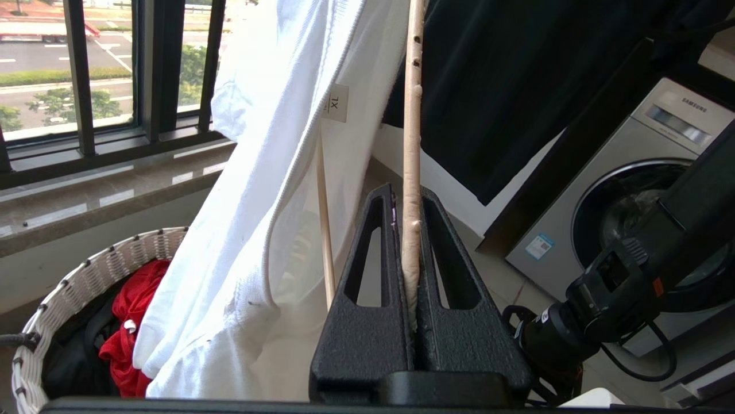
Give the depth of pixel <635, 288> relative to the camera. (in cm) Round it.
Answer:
44
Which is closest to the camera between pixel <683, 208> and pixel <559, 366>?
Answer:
pixel <683, 208>
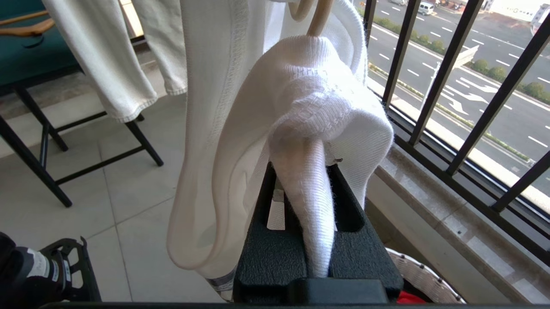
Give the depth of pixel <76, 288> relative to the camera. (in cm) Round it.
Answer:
50
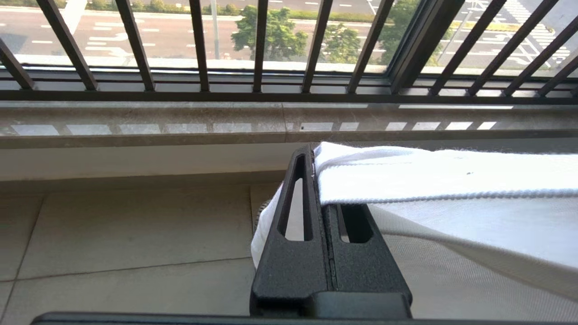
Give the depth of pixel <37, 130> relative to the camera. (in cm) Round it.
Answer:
72
